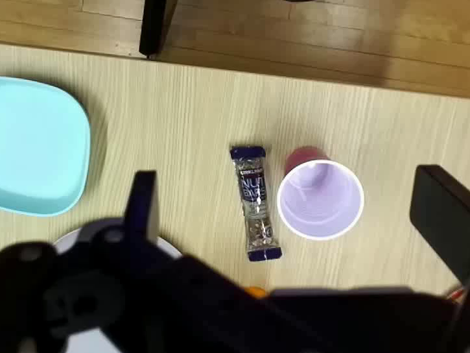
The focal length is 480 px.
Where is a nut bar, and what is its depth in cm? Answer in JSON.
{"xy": [256, 205], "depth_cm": 63.5}
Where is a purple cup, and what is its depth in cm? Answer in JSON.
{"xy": [321, 200], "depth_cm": 59.2}
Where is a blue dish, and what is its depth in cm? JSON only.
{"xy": [24, 146], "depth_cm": 66.3}
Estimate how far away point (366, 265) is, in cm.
65.0
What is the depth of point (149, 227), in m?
0.129
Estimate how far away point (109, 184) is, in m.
0.665
